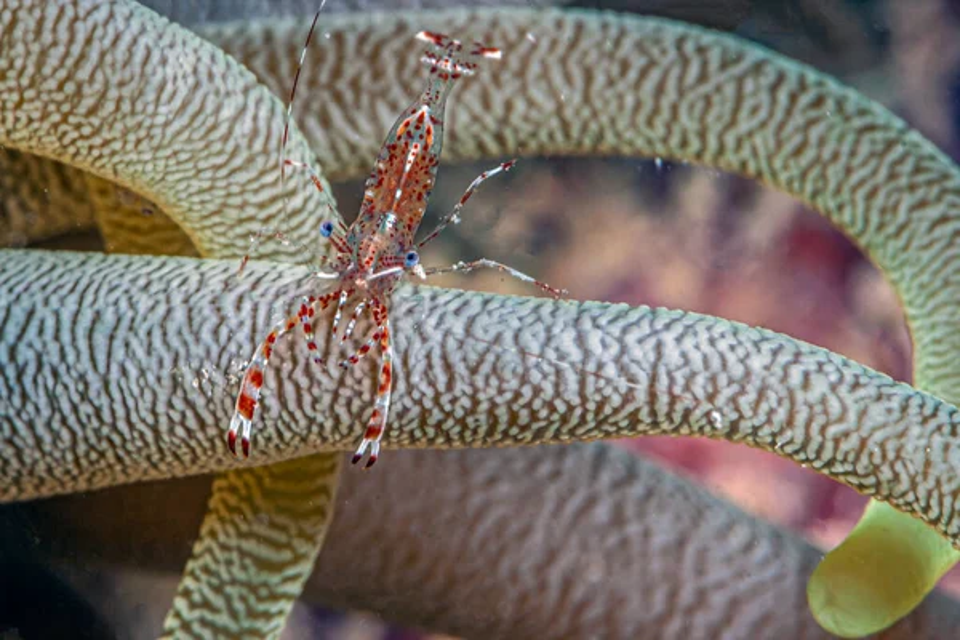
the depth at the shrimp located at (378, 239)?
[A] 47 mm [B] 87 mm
B
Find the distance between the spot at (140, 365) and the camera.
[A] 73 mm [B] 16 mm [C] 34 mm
A
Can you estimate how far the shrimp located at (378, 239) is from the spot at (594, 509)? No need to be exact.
24 mm.
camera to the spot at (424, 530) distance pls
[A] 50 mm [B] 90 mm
B
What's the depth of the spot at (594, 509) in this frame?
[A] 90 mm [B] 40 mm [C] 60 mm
A
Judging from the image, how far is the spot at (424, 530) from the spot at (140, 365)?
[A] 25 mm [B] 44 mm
A
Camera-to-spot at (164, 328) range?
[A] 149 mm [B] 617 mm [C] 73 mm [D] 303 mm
C
